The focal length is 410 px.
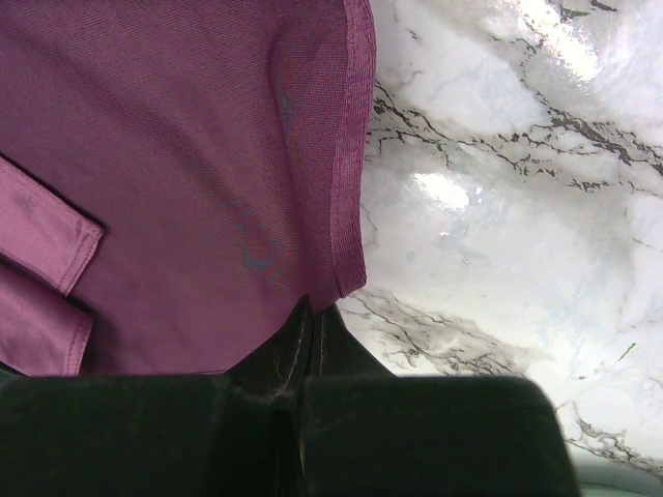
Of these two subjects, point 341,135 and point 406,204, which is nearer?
point 341,135

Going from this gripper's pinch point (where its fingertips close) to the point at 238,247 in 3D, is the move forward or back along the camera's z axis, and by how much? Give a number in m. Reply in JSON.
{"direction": "forward", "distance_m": 0.021}

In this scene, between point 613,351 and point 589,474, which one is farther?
point 589,474

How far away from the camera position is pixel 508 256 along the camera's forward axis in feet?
0.525

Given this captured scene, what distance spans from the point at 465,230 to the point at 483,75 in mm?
57

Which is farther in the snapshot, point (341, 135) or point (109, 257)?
point (109, 257)

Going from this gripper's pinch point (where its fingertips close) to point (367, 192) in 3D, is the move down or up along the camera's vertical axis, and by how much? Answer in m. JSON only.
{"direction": "up", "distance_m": 0.041}

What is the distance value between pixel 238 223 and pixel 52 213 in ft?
0.278

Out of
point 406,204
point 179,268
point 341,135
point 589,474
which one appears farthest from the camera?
point 589,474

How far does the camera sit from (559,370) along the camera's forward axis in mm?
198

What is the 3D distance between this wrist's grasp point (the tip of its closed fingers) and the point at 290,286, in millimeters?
29

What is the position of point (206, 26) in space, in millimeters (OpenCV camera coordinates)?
(-38, -66, 119)

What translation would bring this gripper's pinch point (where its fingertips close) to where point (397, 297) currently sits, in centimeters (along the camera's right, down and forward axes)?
(3.4, 0.1, 3.2)

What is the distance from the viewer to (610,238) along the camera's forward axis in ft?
0.490

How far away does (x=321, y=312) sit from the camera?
126mm

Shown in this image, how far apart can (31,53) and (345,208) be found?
115mm

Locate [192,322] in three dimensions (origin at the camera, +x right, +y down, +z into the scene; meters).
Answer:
(-0.072, 0.037, 0.207)

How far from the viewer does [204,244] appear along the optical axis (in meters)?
0.173

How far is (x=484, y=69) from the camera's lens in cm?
11.9

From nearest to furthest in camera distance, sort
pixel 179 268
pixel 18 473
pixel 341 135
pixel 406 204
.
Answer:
pixel 18 473 < pixel 341 135 < pixel 406 204 < pixel 179 268

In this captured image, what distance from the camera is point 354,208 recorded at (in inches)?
5.17

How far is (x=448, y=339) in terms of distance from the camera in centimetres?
19.4

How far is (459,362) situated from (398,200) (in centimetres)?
10.1

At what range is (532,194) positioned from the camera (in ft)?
0.466

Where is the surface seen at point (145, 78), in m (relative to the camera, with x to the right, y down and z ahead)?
(-0.061, -0.056, 0.131)

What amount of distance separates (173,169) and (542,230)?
0.459 ft

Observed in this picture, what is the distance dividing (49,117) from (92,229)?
4.9 cm
